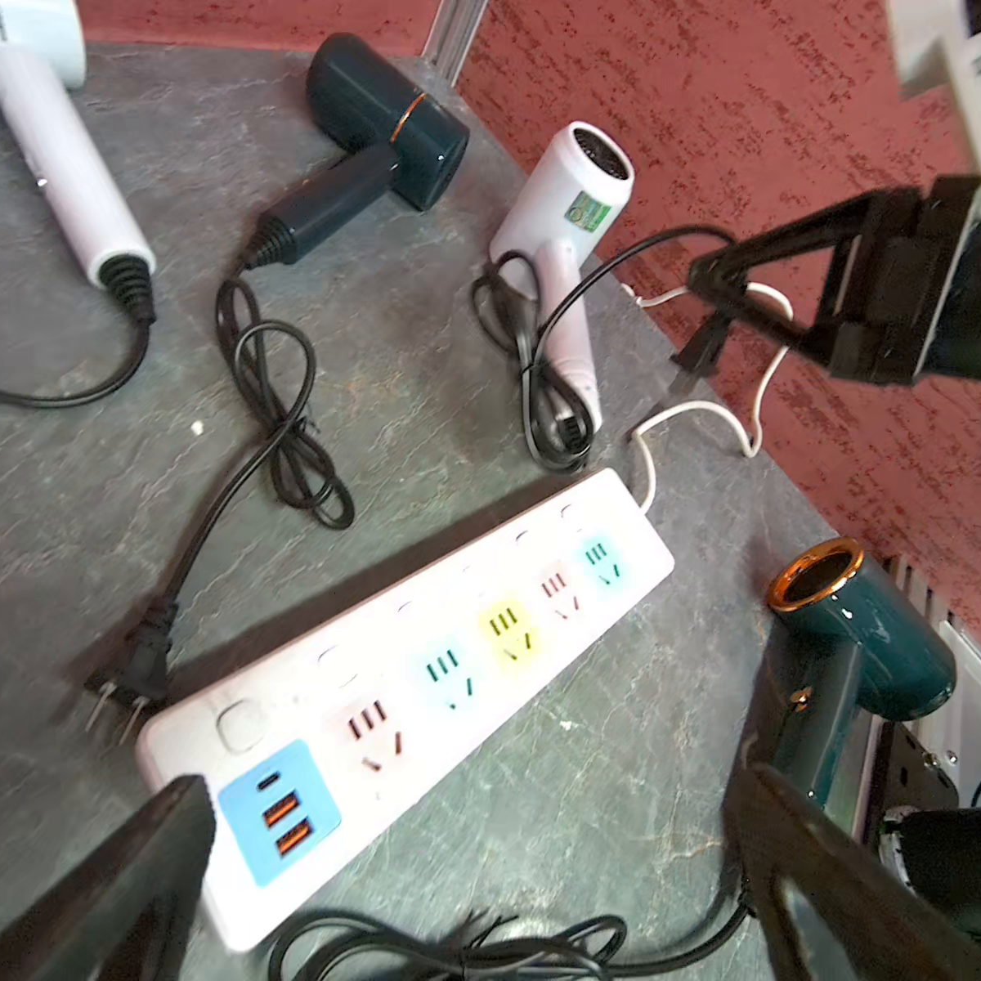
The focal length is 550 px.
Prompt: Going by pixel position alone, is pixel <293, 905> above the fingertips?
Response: no

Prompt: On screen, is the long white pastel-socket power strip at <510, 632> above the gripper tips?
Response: yes

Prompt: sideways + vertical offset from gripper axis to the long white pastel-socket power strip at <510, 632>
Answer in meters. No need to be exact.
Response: 0.02 to the right and 0.10 down

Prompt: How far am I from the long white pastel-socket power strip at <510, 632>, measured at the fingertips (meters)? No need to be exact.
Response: 0.19

